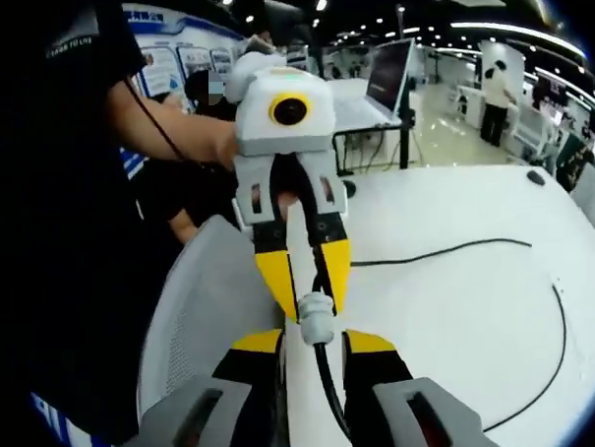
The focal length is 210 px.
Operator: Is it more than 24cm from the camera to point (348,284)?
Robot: Yes
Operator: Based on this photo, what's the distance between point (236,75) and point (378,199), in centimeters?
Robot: Approximately 42.8cm.
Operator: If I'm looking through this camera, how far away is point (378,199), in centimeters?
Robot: That's 46.8cm.
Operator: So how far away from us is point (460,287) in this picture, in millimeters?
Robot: It's 261mm away.
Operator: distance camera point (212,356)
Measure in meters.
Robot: 0.225m.
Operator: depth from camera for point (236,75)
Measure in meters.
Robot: Roughly 0.114m from the viewpoint.
